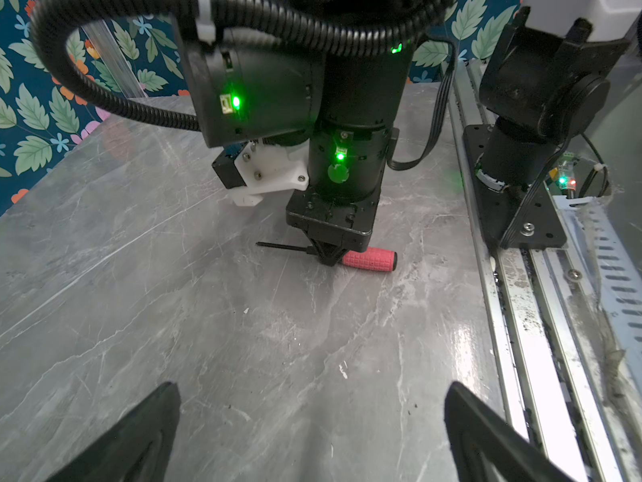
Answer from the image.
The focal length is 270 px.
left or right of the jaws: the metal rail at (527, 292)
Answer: right
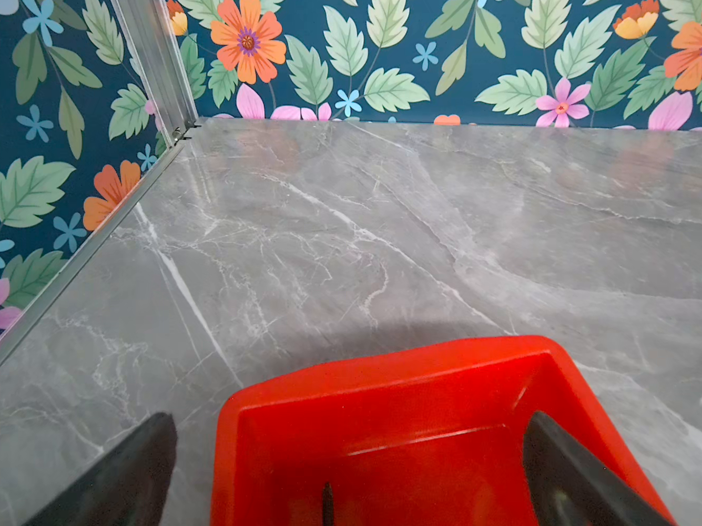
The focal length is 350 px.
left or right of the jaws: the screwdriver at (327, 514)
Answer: left
